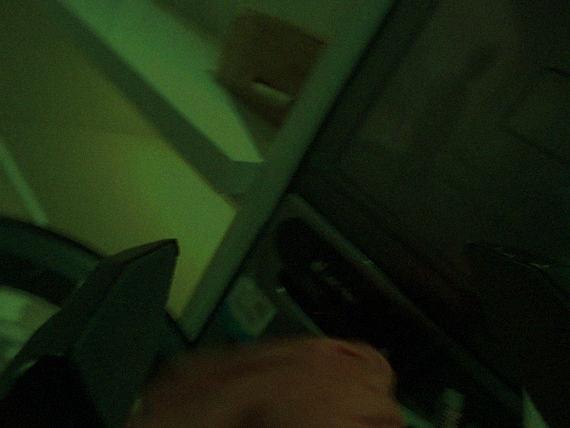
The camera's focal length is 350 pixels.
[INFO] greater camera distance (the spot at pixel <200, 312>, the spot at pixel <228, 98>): the spot at pixel <228, 98>
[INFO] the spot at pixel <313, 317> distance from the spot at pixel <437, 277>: 12.1 cm
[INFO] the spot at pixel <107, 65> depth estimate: 39.9 cm
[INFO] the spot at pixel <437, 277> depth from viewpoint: 25.9 cm
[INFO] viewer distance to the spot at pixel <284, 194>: 34.0 cm
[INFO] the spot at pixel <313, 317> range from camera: 32.7 cm
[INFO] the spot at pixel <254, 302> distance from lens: 36.9 cm
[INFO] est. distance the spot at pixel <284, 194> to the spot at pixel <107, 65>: 26.1 cm
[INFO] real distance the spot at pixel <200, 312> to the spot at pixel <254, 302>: 7.2 cm
